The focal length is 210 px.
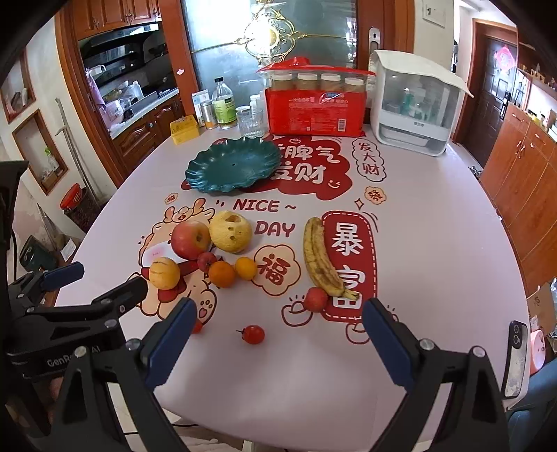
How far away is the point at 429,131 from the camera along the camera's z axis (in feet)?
1.429

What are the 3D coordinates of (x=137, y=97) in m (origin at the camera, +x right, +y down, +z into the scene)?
(-1.161, -1.160, 1.151)

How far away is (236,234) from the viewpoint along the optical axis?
0.312 m

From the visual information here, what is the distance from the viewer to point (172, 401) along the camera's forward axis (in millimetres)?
208

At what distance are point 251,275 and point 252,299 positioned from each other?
35 mm

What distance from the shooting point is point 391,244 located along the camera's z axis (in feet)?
1.107

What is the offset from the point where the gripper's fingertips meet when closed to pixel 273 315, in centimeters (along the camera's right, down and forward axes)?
(-0.9, 7.0, 15.6)

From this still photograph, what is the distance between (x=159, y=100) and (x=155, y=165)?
4.408 feet

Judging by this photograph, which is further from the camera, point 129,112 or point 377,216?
point 129,112

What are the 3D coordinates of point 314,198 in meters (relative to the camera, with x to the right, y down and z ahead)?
(0.070, -0.083, 0.418)

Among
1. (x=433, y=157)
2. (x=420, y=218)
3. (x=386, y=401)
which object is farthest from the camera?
(x=433, y=157)

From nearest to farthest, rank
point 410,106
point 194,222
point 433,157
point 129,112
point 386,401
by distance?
point 386,401 → point 194,222 → point 410,106 → point 433,157 → point 129,112

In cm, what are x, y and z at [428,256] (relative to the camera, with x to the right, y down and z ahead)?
(26.9, 3.1, 31.4)

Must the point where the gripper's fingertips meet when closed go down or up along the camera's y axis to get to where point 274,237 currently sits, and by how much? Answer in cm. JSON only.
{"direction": "up", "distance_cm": 4.0}

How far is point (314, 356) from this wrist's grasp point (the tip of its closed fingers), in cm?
17.1

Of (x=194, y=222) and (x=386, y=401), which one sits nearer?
(x=386, y=401)

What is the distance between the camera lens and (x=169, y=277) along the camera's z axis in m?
0.290

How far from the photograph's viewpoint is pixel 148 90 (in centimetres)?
130.9

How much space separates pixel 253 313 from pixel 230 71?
0.802 m

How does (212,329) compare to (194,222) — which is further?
(194,222)

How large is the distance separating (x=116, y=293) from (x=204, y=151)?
0.524m

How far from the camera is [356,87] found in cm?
44.3

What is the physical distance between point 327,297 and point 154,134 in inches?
72.03

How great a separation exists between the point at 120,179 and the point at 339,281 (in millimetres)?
1496

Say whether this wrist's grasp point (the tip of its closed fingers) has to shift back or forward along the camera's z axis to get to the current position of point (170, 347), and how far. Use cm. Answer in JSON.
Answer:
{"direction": "back", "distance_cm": 5.1}

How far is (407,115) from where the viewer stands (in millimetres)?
439

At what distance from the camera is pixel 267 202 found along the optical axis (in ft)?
1.380
